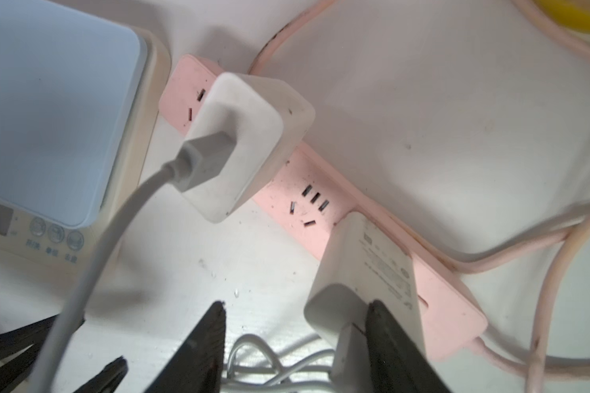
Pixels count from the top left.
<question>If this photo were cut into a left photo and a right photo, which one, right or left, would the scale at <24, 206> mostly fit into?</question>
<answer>Left.</answer>
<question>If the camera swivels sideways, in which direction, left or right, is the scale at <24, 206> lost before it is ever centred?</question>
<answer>Right.</answer>
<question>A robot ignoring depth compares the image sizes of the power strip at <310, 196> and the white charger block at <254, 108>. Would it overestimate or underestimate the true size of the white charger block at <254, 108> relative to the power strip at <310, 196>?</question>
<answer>Overestimate.</answer>
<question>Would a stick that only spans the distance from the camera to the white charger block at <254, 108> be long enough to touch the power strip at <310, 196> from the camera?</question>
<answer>No.</answer>
